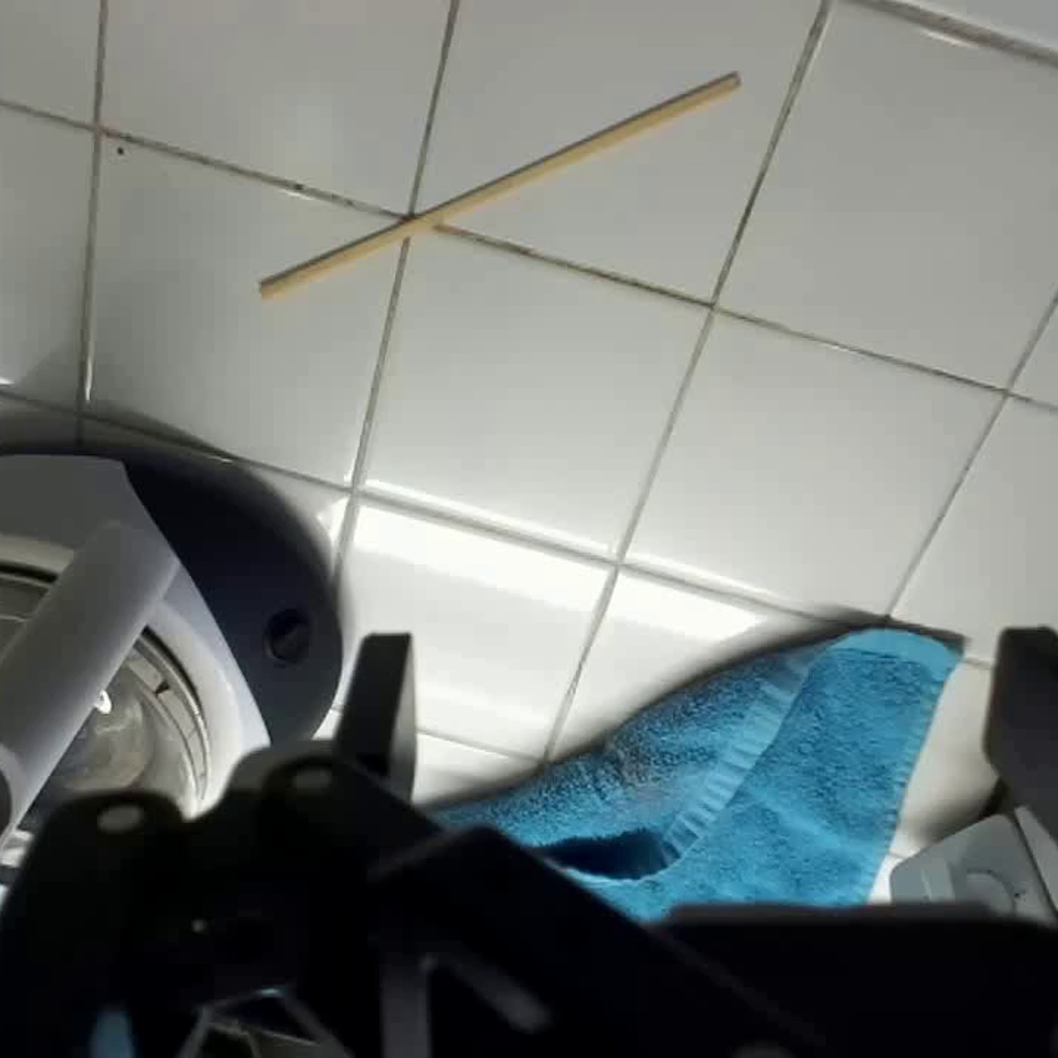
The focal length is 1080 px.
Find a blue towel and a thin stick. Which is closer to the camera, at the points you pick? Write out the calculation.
Blue towel: at (760, 781), depth: about 46.1 cm
Thin stick: at (498, 190), depth: about 36.2 cm
Depths: 36.2 < 46.1
Closer: thin stick
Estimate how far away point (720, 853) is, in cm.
48.4
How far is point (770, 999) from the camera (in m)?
0.084
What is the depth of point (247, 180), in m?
0.370
